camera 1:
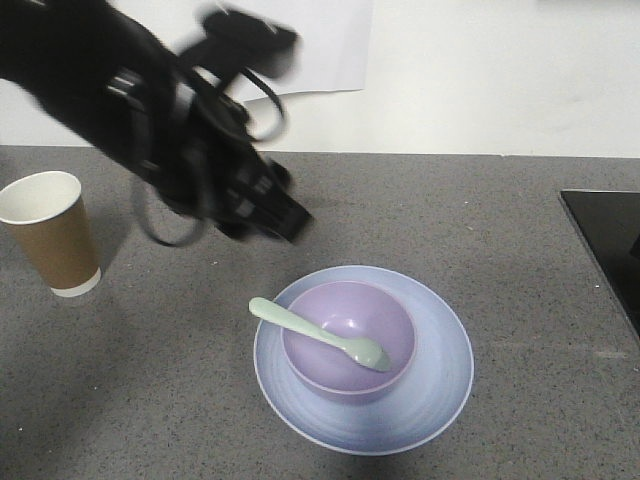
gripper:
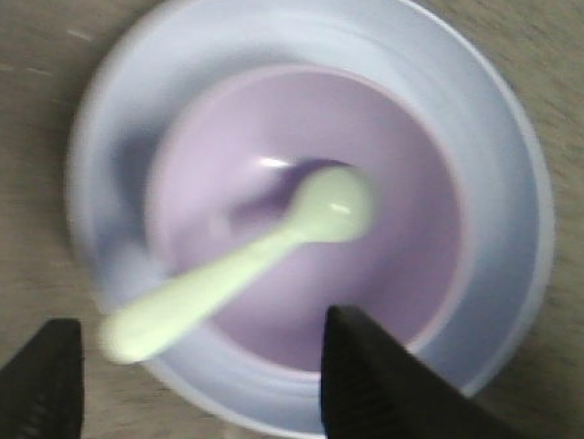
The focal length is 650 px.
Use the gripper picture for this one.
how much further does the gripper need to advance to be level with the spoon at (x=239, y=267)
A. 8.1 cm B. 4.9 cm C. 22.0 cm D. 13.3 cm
D

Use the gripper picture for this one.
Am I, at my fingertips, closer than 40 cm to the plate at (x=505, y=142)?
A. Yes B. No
A

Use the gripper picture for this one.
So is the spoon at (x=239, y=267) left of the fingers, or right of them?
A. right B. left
A

